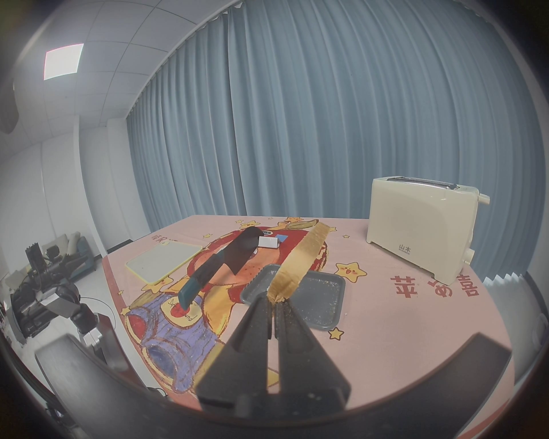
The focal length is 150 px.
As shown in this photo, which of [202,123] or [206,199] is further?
[206,199]

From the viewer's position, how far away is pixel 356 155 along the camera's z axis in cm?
79.1

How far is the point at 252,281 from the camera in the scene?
0.821 feet

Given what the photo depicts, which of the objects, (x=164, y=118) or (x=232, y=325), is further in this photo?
(x=164, y=118)

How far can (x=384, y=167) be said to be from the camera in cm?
73.5

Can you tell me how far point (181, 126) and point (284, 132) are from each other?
48.84 inches

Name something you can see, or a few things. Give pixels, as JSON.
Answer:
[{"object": "bread", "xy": [300, 257]}]

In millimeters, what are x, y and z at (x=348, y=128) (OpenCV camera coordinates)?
(443, -546, 748)

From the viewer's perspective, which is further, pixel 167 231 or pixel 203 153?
pixel 203 153

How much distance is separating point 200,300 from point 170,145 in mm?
2031

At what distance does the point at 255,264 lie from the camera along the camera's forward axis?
1.054 feet

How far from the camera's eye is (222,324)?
0.604ft

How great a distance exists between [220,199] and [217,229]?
0.914 metres

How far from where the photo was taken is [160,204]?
6.894 feet

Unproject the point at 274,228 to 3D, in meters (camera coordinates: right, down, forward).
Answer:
(-0.001, 0.030, 0.503)

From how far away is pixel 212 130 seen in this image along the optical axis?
1143mm

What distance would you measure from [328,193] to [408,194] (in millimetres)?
760

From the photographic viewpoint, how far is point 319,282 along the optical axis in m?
0.238
